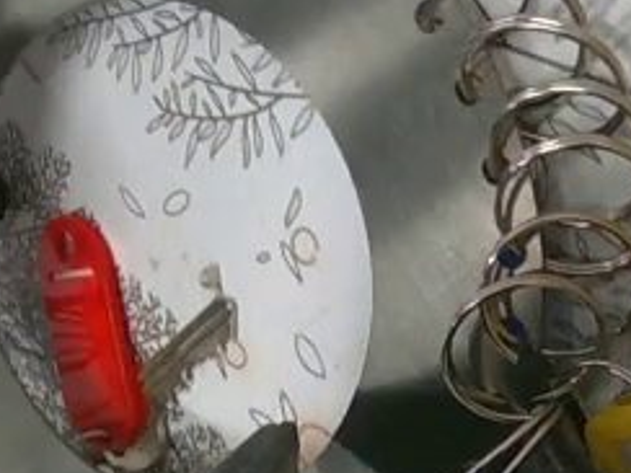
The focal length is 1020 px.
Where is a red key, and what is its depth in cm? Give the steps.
Position in the image: (99, 373)
Edge pixels: (62, 215), (119, 452)
Size in pixels = √((119 − 62)² + (452 − 215)²) = 244 px
Physical size ≈ 4.9 cm
Distance = focal length × physical size ÷ size in pixels = 1020 × 4.9 ÷ 244 = 20.5 cm
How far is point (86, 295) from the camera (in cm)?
20.0
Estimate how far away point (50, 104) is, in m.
0.199
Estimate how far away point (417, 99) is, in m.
0.146
